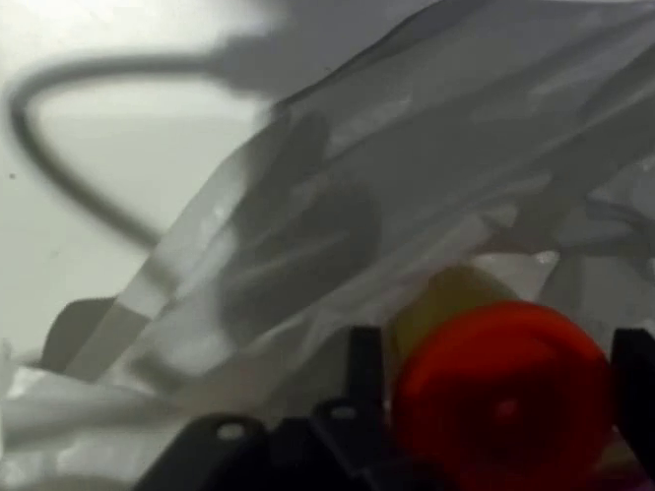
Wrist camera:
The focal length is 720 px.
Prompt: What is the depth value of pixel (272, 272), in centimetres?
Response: Pixel (272, 272) lies at roughly 15.0 cm from the camera.

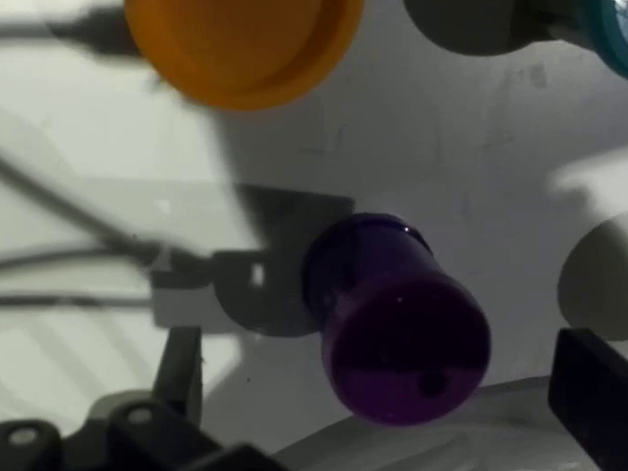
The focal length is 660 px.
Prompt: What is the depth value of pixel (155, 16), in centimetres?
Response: Pixel (155, 16) lies at roughly 13.9 cm from the camera.

